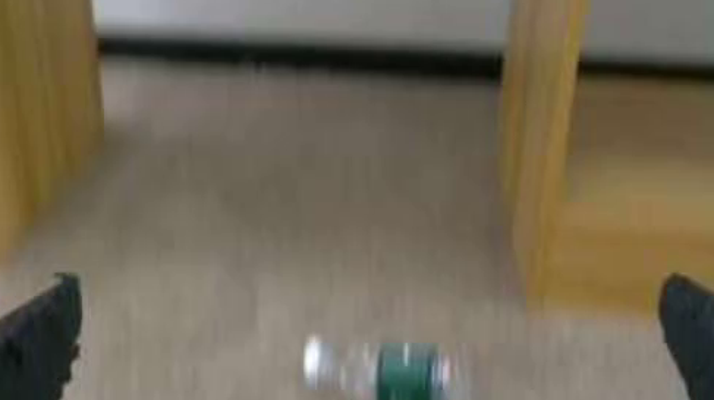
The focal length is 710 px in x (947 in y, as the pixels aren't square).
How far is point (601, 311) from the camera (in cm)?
77.5
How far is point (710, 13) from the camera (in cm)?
117.7
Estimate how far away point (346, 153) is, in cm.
106.8
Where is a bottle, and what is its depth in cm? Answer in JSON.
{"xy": [411, 386], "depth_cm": 61.9}
